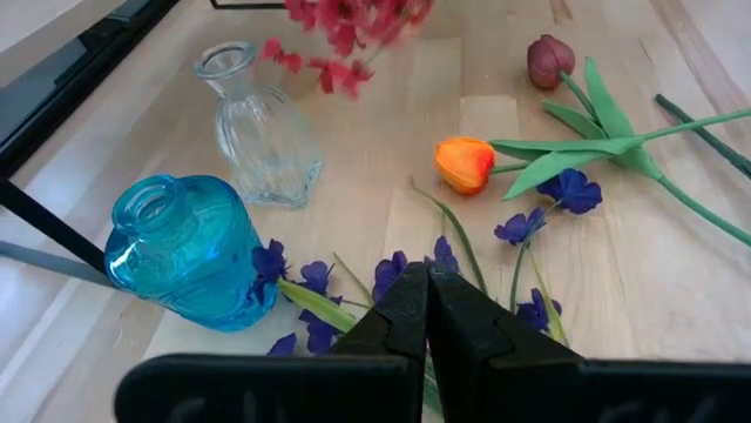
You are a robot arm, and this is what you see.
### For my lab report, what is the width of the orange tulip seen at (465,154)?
4 cm

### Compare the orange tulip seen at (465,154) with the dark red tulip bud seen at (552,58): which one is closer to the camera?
the orange tulip

